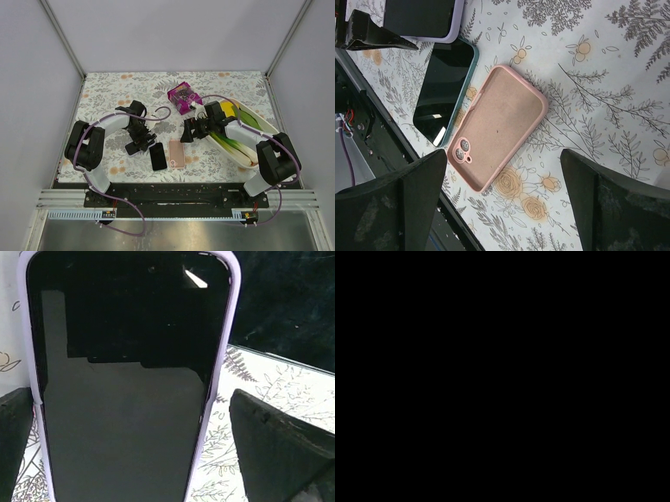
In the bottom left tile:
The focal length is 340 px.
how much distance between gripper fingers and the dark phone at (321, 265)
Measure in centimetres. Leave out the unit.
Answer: 9.4
